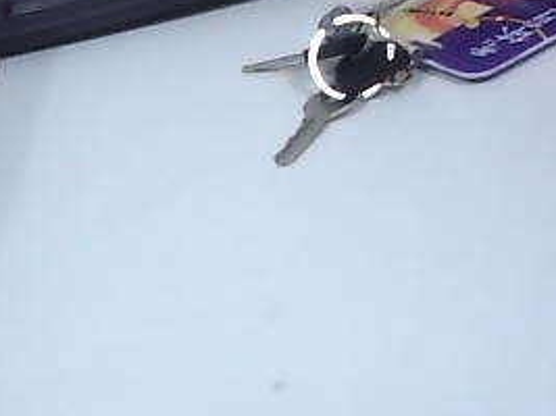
Between the purple card seen at (x=538, y=9) and the point at (x=255, y=273), what's closest to the camera?
the point at (x=255, y=273)

Find which of the point at (x=140, y=113) and the point at (x=188, y=281) lies farther from the camera.
the point at (x=140, y=113)

What is the distance between the point at (x=140, y=113) and the point at (x=507, y=90), measured point to point?
0.142 m

Which one is more in the foreground, the point at (x=296, y=142) or the point at (x=69, y=302)?
the point at (x=69, y=302)

camera to the point at (x=140, y=161) distance pls
0.345 m

